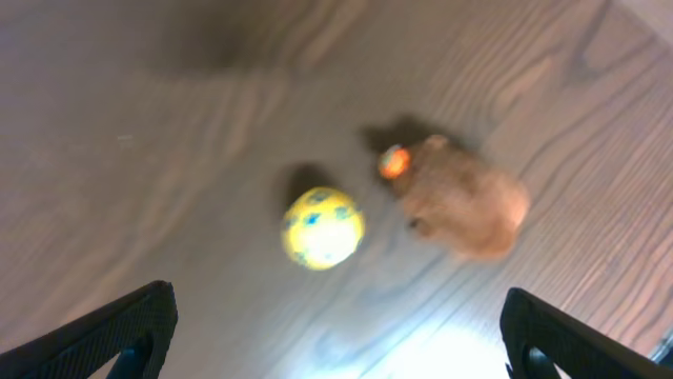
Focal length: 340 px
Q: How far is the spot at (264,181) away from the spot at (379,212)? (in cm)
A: about 11.6 cm
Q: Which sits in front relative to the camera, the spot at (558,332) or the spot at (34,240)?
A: the spot at (558,332)
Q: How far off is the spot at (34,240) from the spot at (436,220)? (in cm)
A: about 37.5 cm
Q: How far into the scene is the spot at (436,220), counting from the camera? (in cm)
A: about 28.1 cm
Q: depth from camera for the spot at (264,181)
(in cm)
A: about 33.3 cm
